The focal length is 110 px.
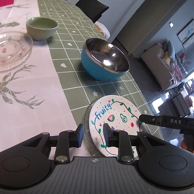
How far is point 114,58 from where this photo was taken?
0.30m

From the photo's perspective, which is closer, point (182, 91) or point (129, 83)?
point (129, 83)

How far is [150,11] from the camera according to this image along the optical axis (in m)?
1.69

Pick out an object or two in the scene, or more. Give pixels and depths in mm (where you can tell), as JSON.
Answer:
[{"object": "Fruity plate", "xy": [115, 117], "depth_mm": 231}, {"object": "blue steel-lined bowl", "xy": [103, 59], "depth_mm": 294}, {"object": "small green ceramic bowl", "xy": [41, 28]}, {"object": "clear glass plate", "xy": [87, 119]}]

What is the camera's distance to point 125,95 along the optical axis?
316 millimetres

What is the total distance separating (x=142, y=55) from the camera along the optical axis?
7.829 feet

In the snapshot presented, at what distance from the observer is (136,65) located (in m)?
2.31

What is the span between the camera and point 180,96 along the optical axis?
2171mm

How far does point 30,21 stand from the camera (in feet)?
0.74

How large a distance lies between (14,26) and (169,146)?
0.48m

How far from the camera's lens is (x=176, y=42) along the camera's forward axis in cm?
236.5

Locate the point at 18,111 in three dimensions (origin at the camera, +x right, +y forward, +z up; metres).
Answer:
(-0.135, 0.157, -0.024)

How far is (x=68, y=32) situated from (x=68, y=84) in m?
0.25

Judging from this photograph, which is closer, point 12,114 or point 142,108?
point 12,114

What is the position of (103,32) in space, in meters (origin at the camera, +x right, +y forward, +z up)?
(0.063, 0.944, 0.617)

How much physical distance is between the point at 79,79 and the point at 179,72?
3533 mm

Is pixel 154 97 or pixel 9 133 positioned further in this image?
pixel 154 97

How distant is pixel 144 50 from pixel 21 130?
2.75 m
